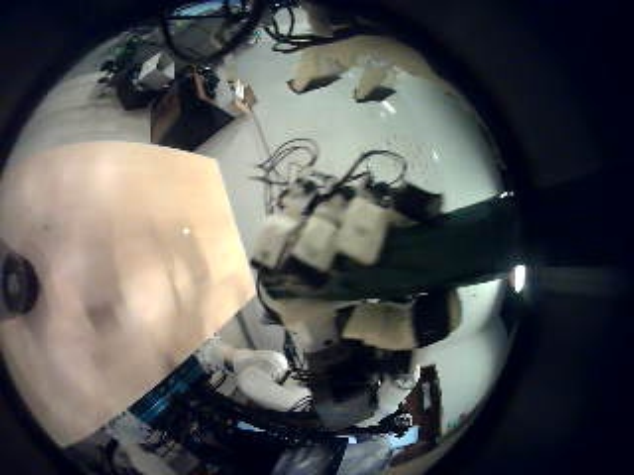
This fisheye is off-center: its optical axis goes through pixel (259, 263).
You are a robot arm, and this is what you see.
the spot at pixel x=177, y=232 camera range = 0.46 m
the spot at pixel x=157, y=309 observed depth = 0.36 m
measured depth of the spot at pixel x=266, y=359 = 0.39 m
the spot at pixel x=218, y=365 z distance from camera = 0.46 m
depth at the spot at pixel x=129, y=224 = 0.32 m
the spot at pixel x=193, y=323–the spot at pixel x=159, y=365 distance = 0.18 m
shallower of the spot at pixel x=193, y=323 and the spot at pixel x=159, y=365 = the spot at pixel x=159, y=365
